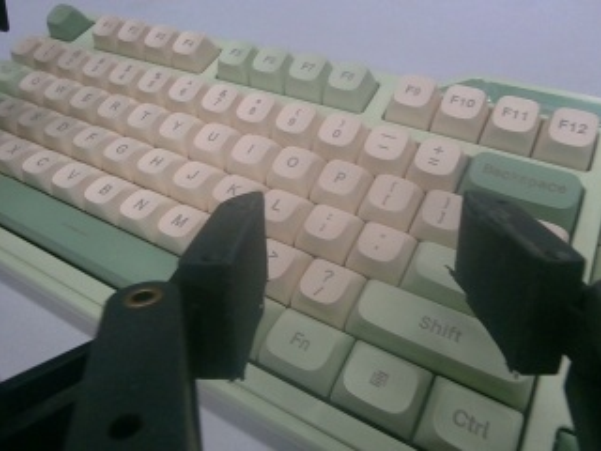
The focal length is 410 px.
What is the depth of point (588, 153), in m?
0.135
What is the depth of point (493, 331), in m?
0.084
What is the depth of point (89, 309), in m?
0.135
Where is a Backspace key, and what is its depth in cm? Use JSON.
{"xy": [523, 186], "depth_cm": 12.9}
